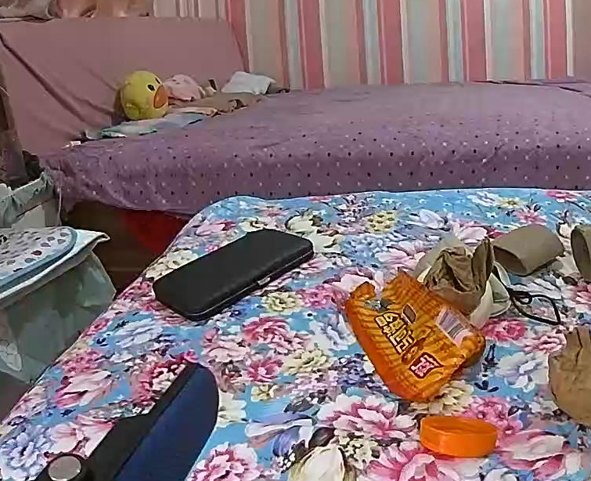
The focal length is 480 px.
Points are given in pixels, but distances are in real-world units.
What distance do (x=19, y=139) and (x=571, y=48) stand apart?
296.4 cm

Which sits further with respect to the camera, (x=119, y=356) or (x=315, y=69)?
(x=315, y=69)

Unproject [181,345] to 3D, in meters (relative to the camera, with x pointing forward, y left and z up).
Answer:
(0.358, 0.089, -0.079)

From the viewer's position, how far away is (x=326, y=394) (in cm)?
28.9

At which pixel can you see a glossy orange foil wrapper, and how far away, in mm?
(415,334), 307 mm

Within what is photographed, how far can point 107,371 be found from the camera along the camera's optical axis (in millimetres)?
333

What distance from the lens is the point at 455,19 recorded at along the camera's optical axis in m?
2.657

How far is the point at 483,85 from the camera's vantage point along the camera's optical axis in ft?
6.904

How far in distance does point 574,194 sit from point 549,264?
0.164m

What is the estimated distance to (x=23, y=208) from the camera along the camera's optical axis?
1303 mm

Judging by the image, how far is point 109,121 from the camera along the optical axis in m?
1.919

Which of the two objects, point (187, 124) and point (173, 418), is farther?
point (187, 124)

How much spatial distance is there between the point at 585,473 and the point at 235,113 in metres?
1.990

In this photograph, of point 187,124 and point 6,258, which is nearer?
point 6,258

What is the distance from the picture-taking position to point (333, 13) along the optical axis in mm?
2881

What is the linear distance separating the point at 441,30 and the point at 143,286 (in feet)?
9.216

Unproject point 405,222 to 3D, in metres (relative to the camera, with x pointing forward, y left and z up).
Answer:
(0.518, -0.119, 0.019)

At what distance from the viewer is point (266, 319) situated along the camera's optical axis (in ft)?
1.271
